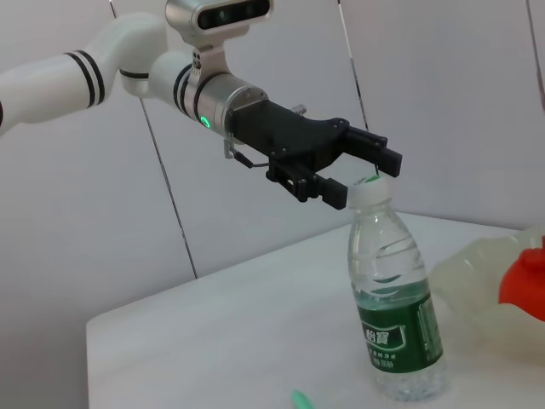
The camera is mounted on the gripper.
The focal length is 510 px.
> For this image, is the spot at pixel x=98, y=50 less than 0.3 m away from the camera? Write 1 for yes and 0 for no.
0
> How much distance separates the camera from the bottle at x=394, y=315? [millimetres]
393 mm
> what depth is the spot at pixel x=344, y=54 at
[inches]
39.8 in
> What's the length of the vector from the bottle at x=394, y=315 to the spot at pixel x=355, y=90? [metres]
0.711 m
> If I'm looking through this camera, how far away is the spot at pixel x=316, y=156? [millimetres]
419 mm
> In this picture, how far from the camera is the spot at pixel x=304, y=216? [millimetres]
1021 mm
